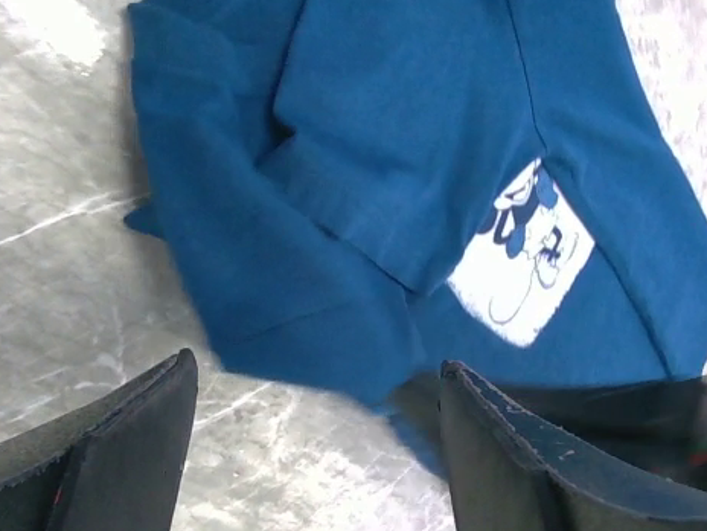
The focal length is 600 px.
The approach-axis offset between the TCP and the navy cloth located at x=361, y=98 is 19.6 cm.
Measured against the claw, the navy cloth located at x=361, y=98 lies right.
